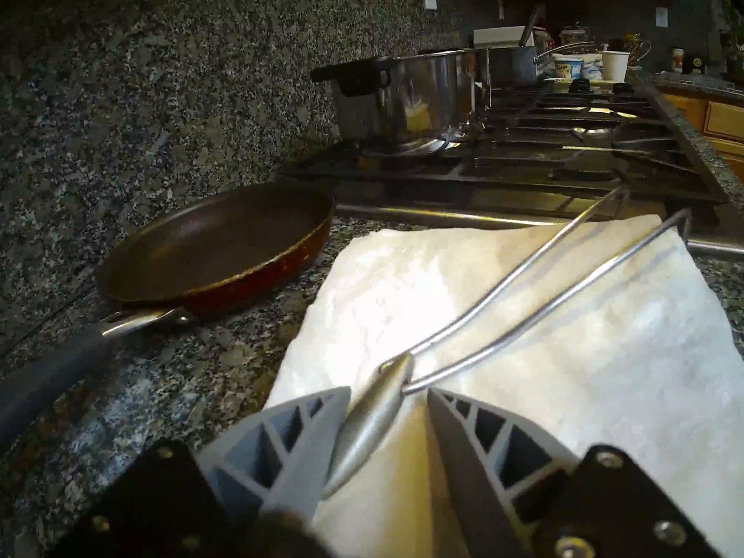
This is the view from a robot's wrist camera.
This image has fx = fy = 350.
Operator: How wide must the gripper open to fit around the steel pot at [394, 102]?
[A] 0.099 m
[B] 0.213 m
[C] 0.458 m
[D] 0.985 m
Robot: A
Operator: Give an estimate of the overall length of the steel pot at [394, 102].
[A] 0.159 m
[B] 0.075 m
[C] 0.035 m
[D] 0.336 m
Robot: A
Operator: For this image, determine the depth of the thin white crinkled paper napkin.
[A] 0.220 m
[B] 0.445 m
[C] 0.901 m
[D] 0.108 m
Robot: D
Operator: How far does the camera sit from the dark frying pan?
[A] 0.093 m
[B] 0.168 m
[C] 0.306 m
Robot: C
